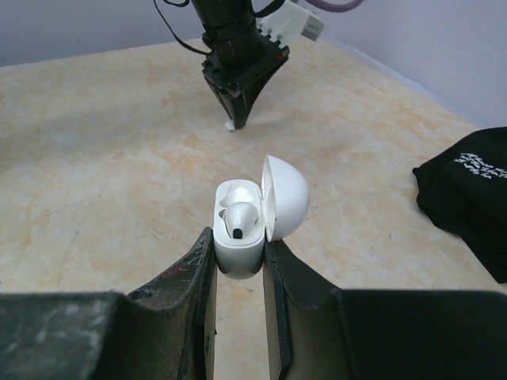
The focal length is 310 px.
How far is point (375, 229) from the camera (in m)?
0.356
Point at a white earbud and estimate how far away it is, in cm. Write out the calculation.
Pixel: (240, 217)
Endpoints: (236, 203), (247, 236)
Span in pixels = √((247 - 236)² + (236 - 203)²) = 35 px
True span ≈ 1.4 cm
Depth = focal length × true span / span in pixels = 310 × 1.4 / 35 = 12.4 cm
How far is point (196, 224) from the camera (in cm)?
33.6
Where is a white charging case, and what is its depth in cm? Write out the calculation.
Pixel: (280, 201)
Endpoints: (215, 254), (294, 167)
Span in pixels = √((294 - 215)² + (254 - 167)²) = 118 px
True span ≈ 4.7 cm
Depth = focal length × true span / span in pixels = 310 × 4.7 / 118 = 12.3 cm
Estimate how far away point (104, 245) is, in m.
0.307
